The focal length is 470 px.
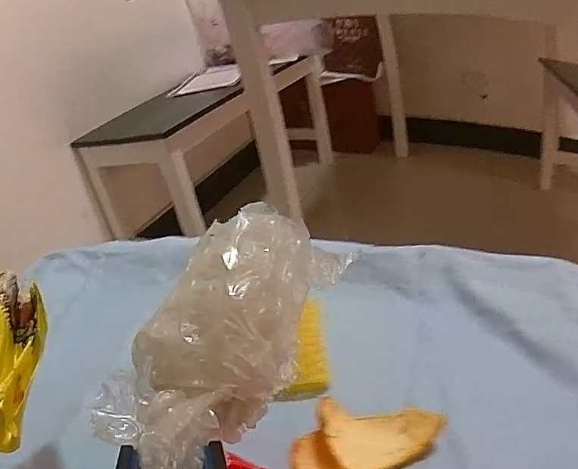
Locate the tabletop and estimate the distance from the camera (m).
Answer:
(517, 358), 0.269 m

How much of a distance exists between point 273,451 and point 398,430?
72 millimetres

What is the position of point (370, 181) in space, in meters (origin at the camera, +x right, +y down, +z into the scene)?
(0.289, -0.193, 1.631)

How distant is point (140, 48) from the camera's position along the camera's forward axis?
4.197ft

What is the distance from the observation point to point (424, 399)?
25.8cm

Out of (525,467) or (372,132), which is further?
(372,132)

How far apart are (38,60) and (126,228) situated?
0.517 metres

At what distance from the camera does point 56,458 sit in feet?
0.804

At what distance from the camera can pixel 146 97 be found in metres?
1.314

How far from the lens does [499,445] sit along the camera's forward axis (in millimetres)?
221

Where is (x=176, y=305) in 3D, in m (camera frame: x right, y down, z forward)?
(-0.031, 0.020, 0.125)

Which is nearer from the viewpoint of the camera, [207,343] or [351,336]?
[207,343]

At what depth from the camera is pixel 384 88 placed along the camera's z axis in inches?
67.25

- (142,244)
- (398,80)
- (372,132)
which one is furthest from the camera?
(372,132)

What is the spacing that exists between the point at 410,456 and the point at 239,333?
0.507 feet

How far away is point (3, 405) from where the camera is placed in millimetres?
155

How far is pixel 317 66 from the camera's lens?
1.658 metres

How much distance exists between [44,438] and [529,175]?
5.605 ft
